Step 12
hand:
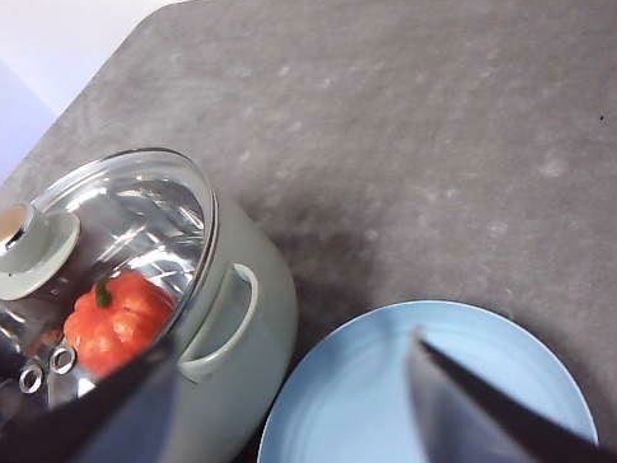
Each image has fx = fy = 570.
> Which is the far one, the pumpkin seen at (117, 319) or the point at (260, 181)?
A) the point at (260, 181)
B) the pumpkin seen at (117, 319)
A
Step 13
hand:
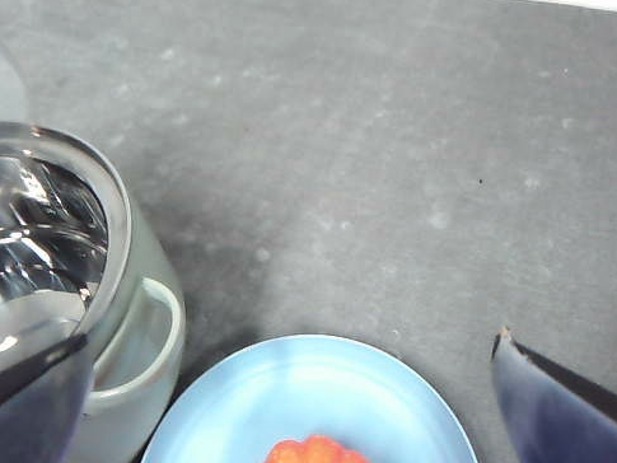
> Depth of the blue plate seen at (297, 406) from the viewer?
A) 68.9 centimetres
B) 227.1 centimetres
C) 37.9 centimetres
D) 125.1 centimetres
C
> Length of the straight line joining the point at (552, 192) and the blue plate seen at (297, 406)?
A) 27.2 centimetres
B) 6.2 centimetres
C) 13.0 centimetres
A
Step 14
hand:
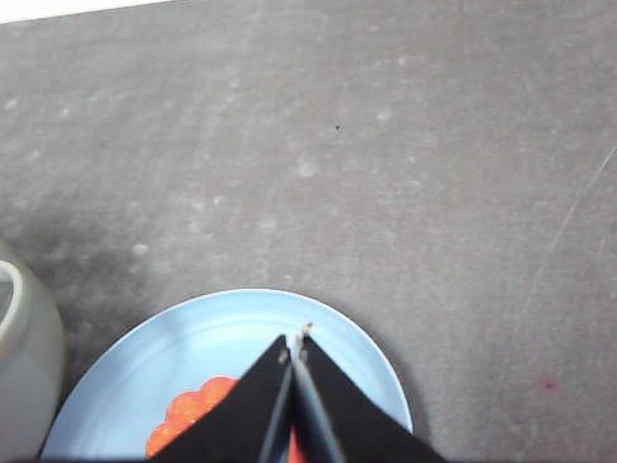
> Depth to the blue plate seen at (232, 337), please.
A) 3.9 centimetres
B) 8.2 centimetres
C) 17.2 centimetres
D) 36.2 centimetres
D
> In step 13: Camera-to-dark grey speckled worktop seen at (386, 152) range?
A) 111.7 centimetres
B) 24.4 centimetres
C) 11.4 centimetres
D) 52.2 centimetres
D
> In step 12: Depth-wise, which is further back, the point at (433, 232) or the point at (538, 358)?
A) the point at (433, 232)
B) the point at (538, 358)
A
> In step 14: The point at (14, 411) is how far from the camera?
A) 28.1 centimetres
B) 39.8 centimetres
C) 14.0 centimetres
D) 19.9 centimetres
A
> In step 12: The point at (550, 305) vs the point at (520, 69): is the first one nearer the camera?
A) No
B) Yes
B
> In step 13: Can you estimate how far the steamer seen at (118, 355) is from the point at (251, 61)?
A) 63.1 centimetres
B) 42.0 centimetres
B
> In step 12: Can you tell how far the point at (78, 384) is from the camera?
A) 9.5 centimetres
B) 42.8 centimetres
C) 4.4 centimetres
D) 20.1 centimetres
B
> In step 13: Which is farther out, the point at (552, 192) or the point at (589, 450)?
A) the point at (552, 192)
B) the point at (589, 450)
A
